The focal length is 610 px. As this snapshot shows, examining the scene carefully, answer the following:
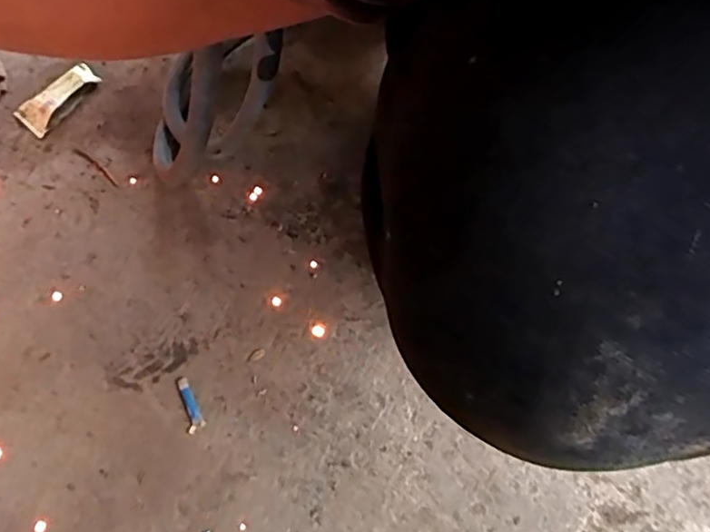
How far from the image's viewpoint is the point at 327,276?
544 millimetres

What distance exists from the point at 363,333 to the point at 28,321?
28.8 cm

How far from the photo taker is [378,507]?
43.7 cm

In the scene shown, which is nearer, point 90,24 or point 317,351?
point 90,24

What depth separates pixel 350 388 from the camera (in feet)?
1.603

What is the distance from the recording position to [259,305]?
0.532 m

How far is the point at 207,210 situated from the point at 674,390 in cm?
51.4

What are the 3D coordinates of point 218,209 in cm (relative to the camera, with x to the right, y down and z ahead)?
(-13.0, -5.4, 58.4)

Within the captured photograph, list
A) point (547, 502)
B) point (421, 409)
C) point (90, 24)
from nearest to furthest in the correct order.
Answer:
point (90, 24), point (547, 502), point (421, 409)

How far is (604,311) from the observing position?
0.112 meters

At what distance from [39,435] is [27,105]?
1.237ft

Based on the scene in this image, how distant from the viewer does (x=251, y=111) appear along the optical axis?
44.6 cm

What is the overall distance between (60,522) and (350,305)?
0.270 metres

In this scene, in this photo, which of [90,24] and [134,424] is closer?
[90,24]

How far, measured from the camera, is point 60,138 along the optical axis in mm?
646

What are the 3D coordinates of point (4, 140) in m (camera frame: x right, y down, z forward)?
(-0.371, -0.133, 0.649)

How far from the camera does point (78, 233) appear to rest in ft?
1.890

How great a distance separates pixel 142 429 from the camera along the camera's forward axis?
474mm

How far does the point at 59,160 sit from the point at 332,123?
283 millimetres

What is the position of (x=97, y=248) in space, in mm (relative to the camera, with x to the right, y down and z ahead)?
(-238, -16, 566)

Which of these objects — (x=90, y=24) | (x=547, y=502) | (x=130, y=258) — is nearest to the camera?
(x=90, y=24)

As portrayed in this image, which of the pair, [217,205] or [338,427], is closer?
[338,427]

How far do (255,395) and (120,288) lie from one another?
6.39 inches
